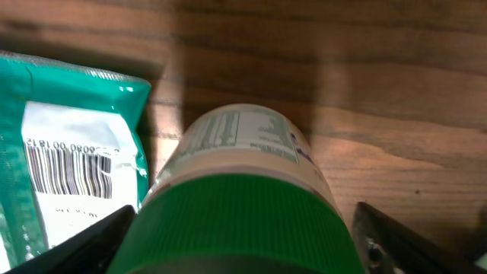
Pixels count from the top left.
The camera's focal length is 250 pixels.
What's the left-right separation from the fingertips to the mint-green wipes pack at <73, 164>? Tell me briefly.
That's 8.0 cm to the left.
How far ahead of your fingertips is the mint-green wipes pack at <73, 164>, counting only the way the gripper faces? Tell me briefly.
About 2.8 cm along the axis.
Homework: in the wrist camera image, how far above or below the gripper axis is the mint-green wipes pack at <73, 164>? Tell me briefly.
Moving 1.1 cm up aligns it.
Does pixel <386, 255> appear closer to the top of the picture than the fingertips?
No.
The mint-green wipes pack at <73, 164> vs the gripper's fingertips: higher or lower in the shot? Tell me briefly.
In the shot, the mint-green wipes pack at <73, 164> appears higher than the gripper's fingertips.
